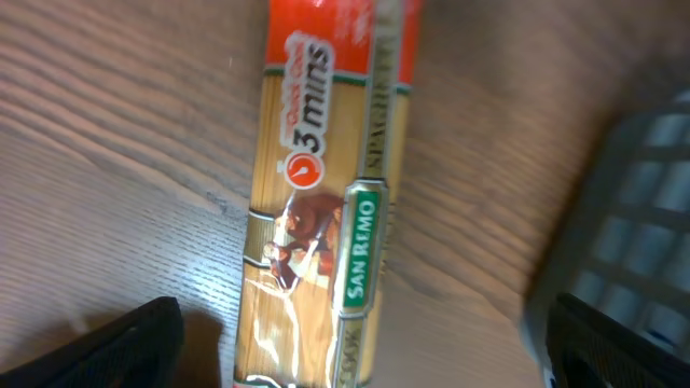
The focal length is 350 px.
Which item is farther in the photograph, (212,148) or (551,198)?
(551,198)

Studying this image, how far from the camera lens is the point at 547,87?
0.775 feet

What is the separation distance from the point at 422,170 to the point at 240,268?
0.133 meters

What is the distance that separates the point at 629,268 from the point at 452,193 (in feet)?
0.338

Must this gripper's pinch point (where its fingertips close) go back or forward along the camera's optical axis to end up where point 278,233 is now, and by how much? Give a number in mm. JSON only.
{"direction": "forward", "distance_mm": 95}

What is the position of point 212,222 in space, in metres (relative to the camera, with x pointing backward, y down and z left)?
(-0.215, 0.017, 0.083)

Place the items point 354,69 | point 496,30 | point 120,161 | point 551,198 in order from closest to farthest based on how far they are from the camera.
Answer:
point 354,69 < point 120,161 < point 496,30 < point 551,198

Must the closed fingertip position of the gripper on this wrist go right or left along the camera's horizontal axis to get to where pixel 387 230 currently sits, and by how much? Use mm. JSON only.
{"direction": "right", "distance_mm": 24}

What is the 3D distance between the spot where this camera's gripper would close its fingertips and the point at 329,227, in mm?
95

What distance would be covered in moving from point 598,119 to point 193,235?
285 mm

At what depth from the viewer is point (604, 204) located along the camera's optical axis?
219 mm

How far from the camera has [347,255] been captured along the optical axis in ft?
0.631

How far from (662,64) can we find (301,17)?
0.850 feet

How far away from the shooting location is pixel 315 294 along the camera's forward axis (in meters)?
0.196

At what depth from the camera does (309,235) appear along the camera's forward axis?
0.622 ft

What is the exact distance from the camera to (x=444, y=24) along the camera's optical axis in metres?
0.220

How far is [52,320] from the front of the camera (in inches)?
8.23

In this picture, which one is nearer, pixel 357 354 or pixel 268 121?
pixel 268 121

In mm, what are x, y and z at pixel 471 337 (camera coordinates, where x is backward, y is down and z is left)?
(-254, 105, -91)

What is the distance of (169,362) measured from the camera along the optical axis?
0.091m

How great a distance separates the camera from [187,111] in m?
0.204

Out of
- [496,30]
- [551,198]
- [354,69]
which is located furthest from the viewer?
[551,198]

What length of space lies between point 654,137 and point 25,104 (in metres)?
0.358

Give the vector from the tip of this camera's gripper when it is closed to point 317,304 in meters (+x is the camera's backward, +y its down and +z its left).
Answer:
(-0.101, 0.028, 0.016)

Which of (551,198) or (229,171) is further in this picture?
(551,198)

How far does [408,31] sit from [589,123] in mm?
154

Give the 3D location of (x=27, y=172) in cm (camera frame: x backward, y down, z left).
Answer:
(-19.6, -1.2, 18.1)
